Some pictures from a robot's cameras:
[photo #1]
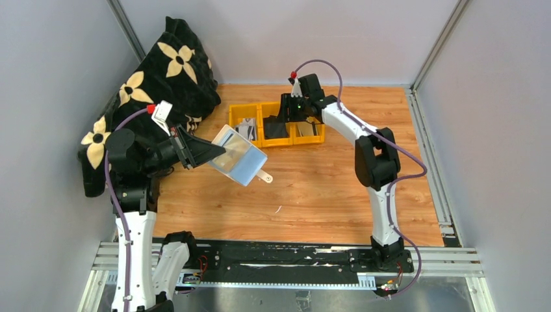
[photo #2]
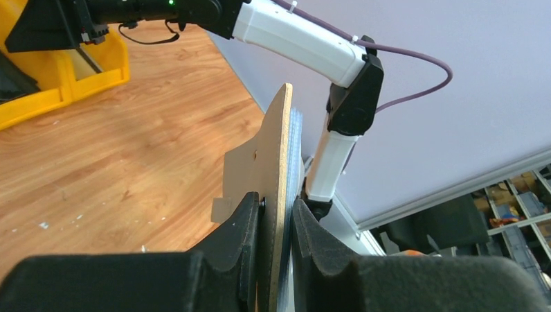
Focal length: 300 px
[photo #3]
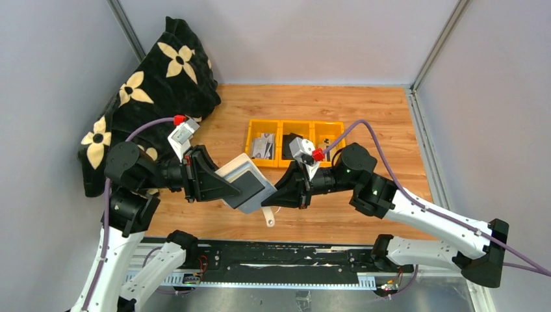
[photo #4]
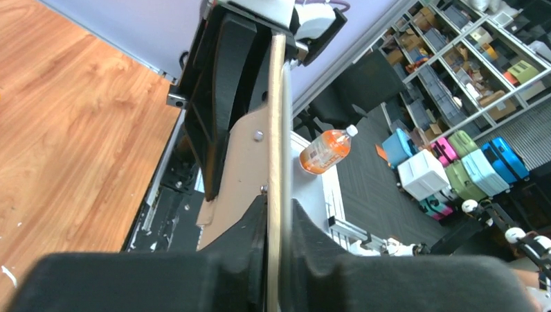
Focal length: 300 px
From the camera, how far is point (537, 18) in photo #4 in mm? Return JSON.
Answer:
{"result_mm": 4195}
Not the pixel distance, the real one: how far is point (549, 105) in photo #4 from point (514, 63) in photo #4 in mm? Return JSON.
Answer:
{"result_mm": 776}
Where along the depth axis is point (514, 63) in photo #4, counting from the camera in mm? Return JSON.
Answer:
{"result_mm": 4204}
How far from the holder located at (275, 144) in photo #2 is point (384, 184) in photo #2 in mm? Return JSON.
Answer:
{"result_mm": 879}
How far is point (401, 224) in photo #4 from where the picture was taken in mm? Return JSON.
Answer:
{"result_mm": 3295}
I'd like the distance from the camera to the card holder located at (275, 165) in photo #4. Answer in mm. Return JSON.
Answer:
{"result_mm": 117}
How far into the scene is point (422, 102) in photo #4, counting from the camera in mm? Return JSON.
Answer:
{"result_mm": 5093}
